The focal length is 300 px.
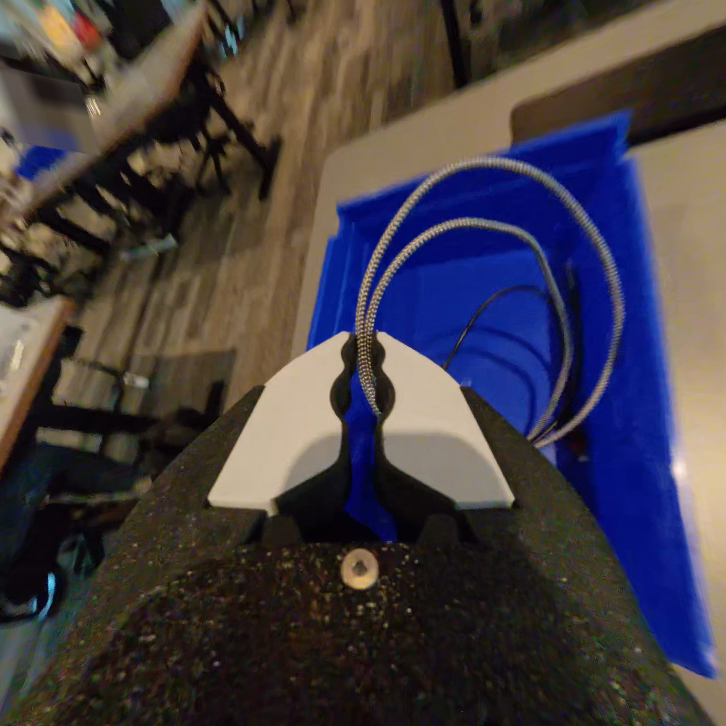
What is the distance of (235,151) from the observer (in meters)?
2.522

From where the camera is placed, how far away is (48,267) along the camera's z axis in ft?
11.435

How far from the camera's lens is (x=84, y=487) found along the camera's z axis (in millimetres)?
1343

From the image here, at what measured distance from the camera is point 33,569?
1.135 metres

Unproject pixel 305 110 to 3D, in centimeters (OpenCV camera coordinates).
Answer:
(-41.4, -182.2, 220.2)

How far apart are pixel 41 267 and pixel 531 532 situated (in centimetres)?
516.0

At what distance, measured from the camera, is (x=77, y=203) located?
3.856m

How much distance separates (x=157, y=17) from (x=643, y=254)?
2953 mm

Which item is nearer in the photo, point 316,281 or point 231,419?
point 231,419

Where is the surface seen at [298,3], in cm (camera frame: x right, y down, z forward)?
(-61.6, -341.7, 289.6)

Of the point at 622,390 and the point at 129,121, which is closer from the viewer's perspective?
the point at 622,390

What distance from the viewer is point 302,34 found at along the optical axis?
2.638 meters

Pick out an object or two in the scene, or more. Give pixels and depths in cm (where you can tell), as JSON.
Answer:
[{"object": "blue bin", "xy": [644, 354], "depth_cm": 15.3}, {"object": "braided grey cable", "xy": [490, 227]}, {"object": "thin black wire", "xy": [494, 298]}, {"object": "pale table", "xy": [692, 274], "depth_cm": 23.0}, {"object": "blurred wooden floor", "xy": [298, 87], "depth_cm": 236.3}]

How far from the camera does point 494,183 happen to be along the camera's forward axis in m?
0.238

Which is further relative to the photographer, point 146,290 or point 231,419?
point 146,290

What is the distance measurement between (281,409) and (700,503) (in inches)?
10.56

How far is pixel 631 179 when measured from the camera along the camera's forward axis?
17.3 centimetres

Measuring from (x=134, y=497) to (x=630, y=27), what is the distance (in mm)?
2102
